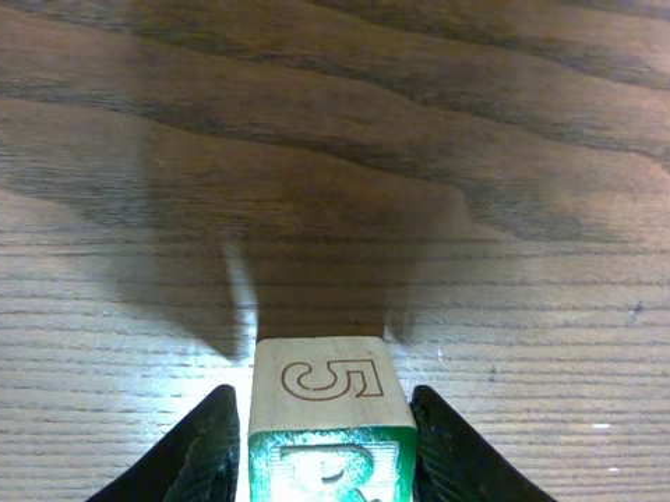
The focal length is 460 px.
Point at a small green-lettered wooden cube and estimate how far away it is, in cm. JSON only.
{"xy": [332, 441], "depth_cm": 7.8}
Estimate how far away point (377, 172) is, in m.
0.09
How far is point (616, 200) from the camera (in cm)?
10.0
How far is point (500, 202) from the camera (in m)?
0.10
